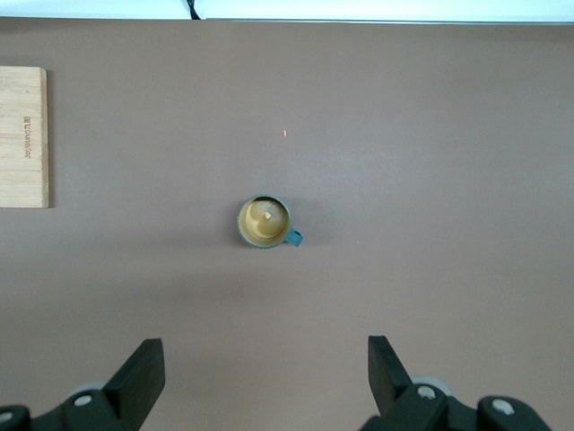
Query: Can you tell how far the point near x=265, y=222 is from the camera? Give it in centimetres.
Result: Maybe 58.8 centimetres.
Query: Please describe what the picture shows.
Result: A mug with a blue handle is seen from above on a plain greyish-brown surface, with a pale wooden object at the left edge and black gripper parts at the bottom.
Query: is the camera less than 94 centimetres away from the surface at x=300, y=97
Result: yes
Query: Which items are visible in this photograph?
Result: A mug, a pale wooden board or block, and black gripper parts.
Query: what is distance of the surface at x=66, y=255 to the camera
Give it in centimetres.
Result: About 61.7 centimetres.
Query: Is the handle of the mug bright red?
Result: No, the handle of the mug is blue.
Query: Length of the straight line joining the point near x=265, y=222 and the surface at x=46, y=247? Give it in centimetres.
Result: About 39.8 centimetres, straight-line.
